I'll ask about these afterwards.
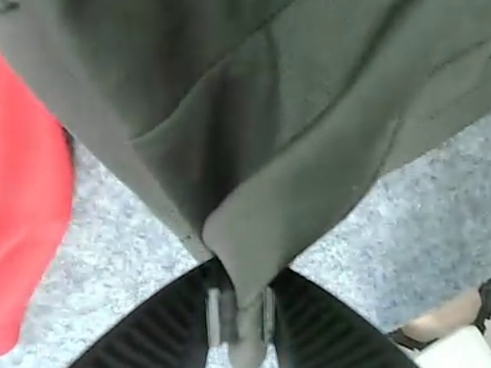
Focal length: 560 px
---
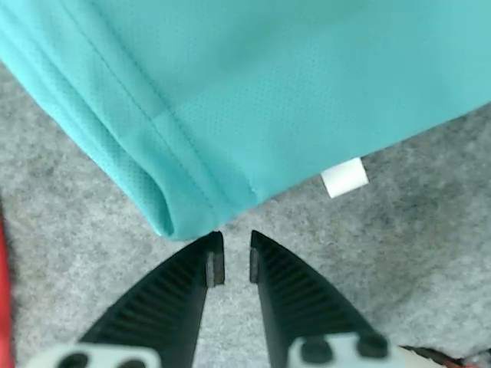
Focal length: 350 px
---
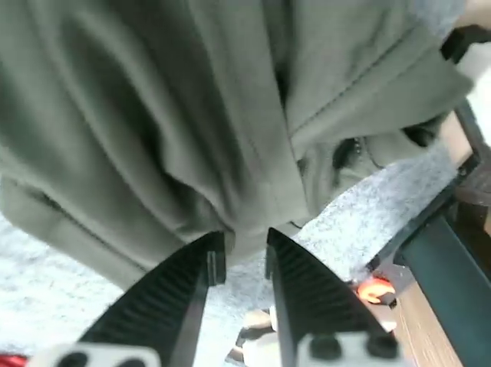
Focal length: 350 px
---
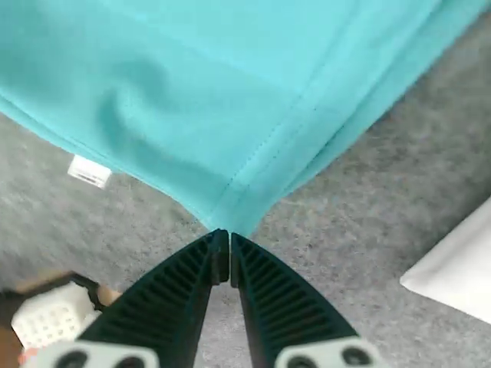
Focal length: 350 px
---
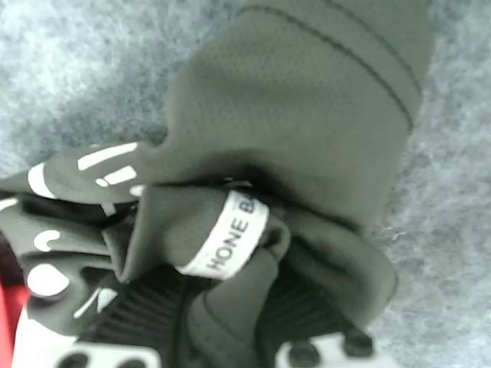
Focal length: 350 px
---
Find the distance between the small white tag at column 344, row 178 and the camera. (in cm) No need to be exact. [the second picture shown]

It's about 13 cm away.

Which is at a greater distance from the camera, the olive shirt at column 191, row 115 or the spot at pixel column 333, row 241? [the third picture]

The spot at pixel column 333, row 241, by depth.

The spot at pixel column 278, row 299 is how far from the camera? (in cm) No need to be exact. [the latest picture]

Approximately 10 cm.

